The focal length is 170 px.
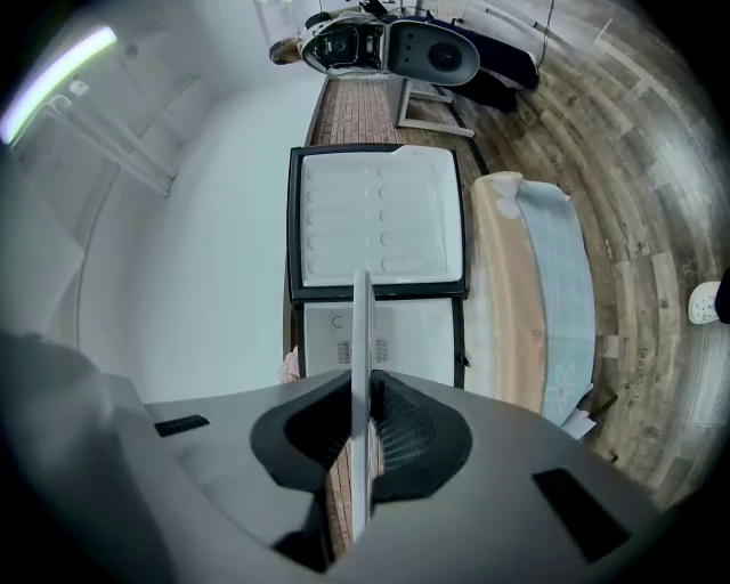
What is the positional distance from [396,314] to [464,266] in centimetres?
32.8

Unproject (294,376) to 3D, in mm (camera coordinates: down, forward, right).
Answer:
(282, 496, -233)

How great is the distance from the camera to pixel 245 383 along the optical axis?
705mm

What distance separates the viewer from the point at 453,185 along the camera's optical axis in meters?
0.365

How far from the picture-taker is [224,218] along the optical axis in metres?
0.849

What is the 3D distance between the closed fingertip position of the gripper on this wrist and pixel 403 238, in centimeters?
37.9

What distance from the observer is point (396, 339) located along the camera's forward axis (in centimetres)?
64.4

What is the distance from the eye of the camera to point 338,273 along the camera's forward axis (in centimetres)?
42.7

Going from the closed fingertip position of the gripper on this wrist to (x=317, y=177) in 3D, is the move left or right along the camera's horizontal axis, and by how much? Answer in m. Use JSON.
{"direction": "left", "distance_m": 0.123}

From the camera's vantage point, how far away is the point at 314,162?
383 mm

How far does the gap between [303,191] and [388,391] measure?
1.557 feet

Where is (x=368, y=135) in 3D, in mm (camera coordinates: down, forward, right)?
(-1284, 1160, 13)

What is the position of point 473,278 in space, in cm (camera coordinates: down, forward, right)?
(-2.8, 43.8, 29.7)

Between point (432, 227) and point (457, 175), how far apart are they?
15.0cm

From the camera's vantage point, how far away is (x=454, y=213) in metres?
0.378

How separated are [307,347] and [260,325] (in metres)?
0.464

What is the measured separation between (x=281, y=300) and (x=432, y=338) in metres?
0.689

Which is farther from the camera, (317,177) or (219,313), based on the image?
(219,313)

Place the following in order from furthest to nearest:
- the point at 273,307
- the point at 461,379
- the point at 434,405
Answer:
the point at 273,307 → the point at 461,379 → the point at 434,405

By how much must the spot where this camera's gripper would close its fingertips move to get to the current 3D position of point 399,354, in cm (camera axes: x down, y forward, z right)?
(19.6, 52.6, 13.1)

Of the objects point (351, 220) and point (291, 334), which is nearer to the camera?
point (351, 220)

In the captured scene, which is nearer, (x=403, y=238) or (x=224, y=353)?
(x=403, y=238)

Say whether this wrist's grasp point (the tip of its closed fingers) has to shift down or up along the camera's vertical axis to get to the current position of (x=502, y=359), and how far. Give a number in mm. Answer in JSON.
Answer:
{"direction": "down", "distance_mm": 109}

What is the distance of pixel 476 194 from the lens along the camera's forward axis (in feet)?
1.261

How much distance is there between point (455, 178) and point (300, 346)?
1.982 feet

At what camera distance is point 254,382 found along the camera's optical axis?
710 mm

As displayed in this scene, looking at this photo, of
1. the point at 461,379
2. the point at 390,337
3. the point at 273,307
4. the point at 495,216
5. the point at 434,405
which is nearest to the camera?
the point at 434,405
